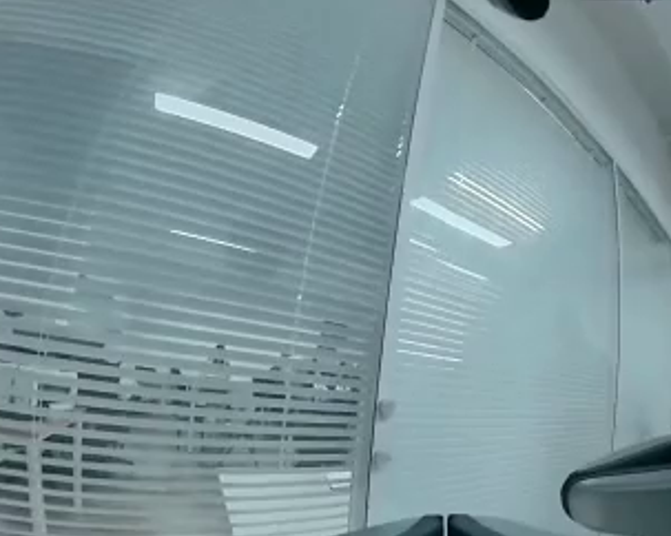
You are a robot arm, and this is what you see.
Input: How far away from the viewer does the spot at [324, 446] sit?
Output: 52.9 cm
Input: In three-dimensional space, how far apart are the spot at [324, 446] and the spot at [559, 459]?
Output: 78.6 cm
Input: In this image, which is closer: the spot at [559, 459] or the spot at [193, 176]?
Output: the spot at [193, 176]
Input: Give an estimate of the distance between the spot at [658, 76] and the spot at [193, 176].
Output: 276.6 cm
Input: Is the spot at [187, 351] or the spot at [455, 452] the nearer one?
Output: the spot at [187, 351]
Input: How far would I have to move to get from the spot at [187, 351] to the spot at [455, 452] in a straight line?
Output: 56.1 cm
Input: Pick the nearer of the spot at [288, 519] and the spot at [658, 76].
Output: the spot at [288, 519]
